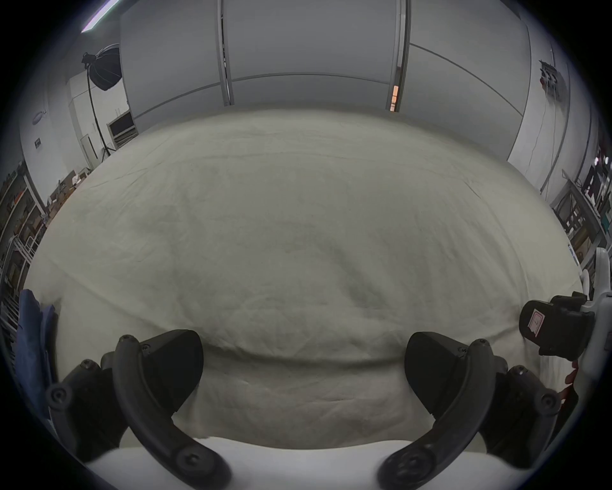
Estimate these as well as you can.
- pixel <345, 95> depth estimate: 83cm
- farther item, pixel <190, 105> vs pixel <434, 110>: pixel <190, 105>
- distance from camera to pixel <287, 96>: 86cm
- depth at pixel <293, 93>: 85cm
